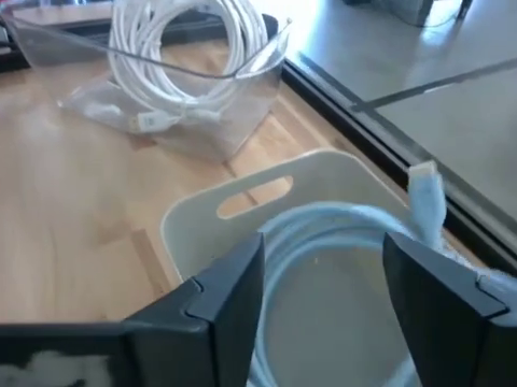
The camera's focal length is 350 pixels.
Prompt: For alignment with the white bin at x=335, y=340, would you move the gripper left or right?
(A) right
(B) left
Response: A

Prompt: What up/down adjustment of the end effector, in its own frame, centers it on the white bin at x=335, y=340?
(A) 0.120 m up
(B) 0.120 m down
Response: B

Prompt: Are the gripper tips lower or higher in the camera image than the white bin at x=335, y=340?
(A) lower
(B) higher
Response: B

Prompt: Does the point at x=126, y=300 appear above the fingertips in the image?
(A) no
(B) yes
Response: A

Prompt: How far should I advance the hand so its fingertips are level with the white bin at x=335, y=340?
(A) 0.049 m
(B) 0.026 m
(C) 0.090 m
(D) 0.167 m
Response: C

